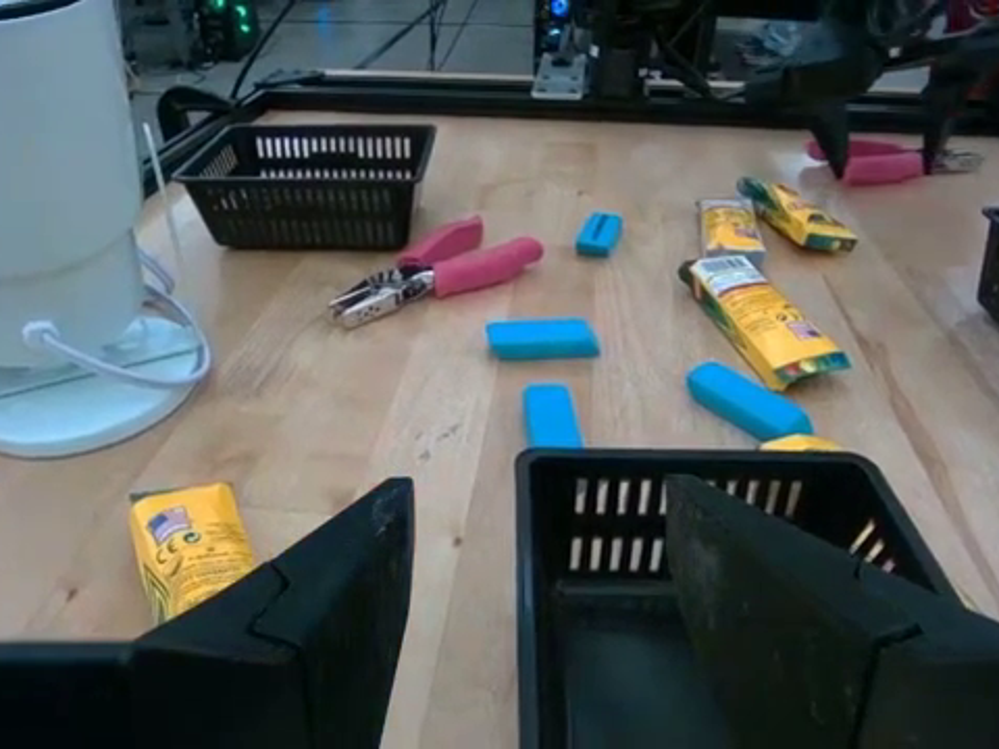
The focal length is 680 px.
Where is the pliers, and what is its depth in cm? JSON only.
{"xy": [438, 269], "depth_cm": 40.9}
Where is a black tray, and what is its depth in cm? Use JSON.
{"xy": [615, 687], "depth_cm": 21.5}
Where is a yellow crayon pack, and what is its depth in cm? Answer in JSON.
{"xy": [188, 533], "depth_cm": 23.6}
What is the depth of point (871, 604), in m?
0.064
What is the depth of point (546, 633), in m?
0.211
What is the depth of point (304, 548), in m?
0.079
